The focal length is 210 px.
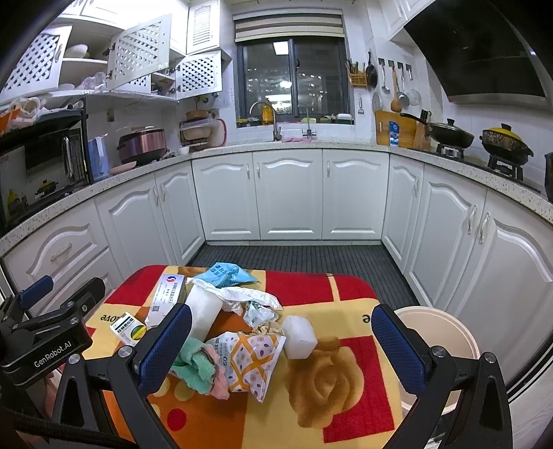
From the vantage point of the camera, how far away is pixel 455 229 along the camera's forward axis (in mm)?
615

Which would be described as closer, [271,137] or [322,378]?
[322,378]

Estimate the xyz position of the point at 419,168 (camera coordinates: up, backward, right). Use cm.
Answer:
(38.9, -85.1, 70.6)

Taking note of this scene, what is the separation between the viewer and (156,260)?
1.02 metres

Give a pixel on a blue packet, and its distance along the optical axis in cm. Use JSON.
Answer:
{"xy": [225, 275], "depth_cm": 36.5}

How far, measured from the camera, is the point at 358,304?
13.73 inches

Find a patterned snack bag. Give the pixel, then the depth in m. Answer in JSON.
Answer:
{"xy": [252, 356], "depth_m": 0.216}

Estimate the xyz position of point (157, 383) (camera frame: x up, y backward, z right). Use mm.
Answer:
(-55, -62, -48)

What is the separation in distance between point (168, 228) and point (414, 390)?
1300 mm

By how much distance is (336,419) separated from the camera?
181 millimetres

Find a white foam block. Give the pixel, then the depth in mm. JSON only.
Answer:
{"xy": [299, 337], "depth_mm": 254}

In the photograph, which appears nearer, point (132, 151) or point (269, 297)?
point (269, 297)

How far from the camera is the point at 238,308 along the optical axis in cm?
33.7

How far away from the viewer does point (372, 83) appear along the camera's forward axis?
1.27 meters

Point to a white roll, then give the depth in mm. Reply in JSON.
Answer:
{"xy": [204, 311], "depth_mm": 277}

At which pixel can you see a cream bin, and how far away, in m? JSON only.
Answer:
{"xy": [446, 328], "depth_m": 0.354}

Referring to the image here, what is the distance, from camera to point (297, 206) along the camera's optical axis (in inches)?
57.10

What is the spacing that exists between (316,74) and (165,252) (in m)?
1.99

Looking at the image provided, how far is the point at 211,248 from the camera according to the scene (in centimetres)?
162.7

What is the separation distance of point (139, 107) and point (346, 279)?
1.74m

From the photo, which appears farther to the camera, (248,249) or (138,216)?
(248,249)

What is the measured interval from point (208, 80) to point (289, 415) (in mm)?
1910
